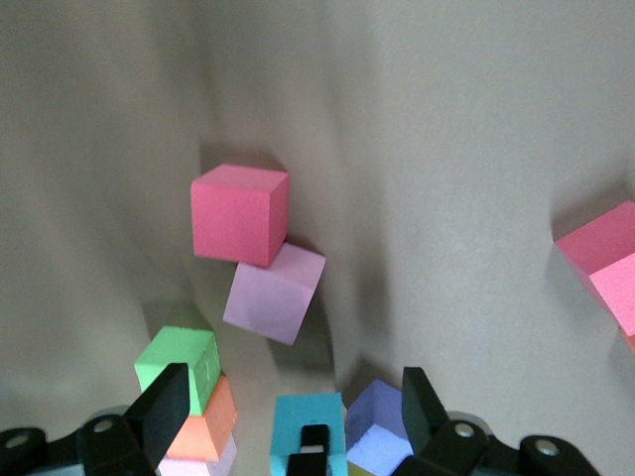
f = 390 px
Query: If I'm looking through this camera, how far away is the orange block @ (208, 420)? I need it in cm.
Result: About 38.5 cm
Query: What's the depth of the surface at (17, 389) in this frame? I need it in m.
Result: About 0.494 m
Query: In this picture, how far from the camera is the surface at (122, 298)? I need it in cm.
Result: About 40.9 cm
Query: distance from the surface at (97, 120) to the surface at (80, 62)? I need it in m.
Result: About 0.046 m
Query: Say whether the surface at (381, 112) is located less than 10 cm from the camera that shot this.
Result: No
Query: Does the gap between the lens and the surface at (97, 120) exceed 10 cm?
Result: Yes
